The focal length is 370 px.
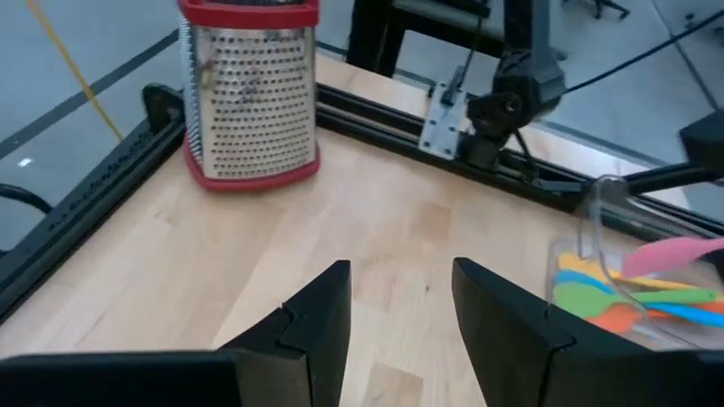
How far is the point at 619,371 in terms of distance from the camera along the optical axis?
0.144 ft

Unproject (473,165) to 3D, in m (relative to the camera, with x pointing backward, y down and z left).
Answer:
(-0.503, -0.057, -0.149)

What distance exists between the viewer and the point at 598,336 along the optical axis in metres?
0.061

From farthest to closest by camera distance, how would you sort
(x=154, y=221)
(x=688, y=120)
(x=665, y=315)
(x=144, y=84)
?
(x=688, y=120), (x=144, y=84), (x=665, y=315), (x=154, y=221)

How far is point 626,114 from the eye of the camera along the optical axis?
2.456m

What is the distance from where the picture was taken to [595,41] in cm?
316.2

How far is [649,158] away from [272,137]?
2542 millimetres

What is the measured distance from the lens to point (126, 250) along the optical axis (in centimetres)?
35.1

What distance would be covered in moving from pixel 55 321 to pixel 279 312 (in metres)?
0.340

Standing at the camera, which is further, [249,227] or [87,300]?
[249,227]

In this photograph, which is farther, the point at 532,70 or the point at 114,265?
the point at 532,70

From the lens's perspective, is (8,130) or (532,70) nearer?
(532,70)

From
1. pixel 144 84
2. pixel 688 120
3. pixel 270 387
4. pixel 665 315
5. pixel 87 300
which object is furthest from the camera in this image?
pixel 688 120

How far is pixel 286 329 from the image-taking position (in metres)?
0.065

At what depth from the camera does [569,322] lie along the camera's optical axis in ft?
0.216

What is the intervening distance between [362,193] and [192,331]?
0.782 feet

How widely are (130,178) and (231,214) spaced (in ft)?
0.365

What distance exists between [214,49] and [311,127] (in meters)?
0.130

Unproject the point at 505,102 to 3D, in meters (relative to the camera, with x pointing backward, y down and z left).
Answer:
(-0.425, -0.122, -0.163)

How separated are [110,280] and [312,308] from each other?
0.343 metres

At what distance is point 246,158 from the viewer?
0.394m

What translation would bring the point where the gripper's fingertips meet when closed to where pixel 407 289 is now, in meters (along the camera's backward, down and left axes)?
(-0.275, 0.068, -0.035)

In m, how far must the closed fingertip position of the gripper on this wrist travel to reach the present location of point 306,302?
0.040

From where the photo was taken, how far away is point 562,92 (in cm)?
42.3

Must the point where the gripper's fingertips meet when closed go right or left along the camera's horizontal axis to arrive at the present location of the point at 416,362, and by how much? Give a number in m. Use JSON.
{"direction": "right", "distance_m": 0.038}

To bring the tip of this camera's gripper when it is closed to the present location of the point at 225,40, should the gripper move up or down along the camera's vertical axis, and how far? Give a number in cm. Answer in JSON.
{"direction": "up", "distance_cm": 15.7}

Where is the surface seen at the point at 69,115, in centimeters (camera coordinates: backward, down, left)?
(-161.7, -40.8, 131.9)
